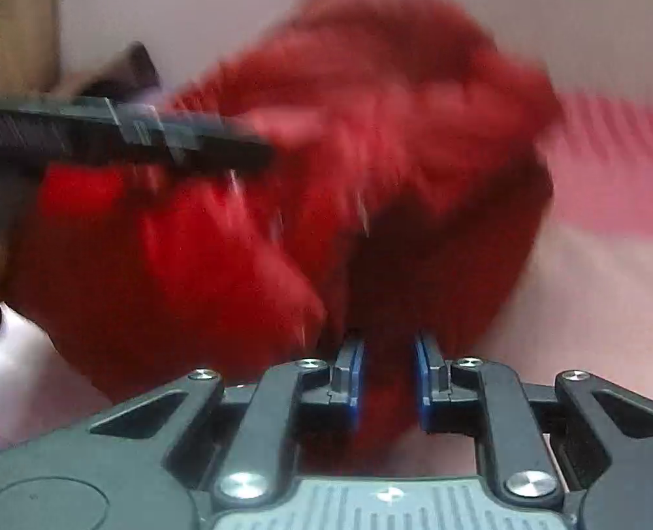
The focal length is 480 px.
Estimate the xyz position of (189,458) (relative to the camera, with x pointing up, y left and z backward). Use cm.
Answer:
(-3.1, 2.3, -7.3)

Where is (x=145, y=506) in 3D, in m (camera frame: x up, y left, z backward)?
(-0.031, 0.024, -0.055)

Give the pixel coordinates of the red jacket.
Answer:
[328, 196]

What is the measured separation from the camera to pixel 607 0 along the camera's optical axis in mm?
425

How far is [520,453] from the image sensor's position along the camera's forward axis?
64mm

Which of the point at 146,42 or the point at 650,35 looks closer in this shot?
the point at 650,35

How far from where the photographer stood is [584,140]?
1.599 feet

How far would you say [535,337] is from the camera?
0.952 ft

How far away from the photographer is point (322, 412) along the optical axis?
9.3 centimetres

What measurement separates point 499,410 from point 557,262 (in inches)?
11.99

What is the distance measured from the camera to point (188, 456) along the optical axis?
0.239 ft

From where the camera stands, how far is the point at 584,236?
0.36 meters

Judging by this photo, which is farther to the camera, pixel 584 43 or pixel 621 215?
pixel 584 43

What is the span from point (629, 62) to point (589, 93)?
0.208 feet

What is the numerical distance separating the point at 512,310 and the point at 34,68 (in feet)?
3.59

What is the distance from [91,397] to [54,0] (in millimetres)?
1006

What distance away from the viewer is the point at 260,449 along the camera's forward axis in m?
0.07

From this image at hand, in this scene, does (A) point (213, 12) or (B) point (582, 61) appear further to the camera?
(A) point (213, 12)
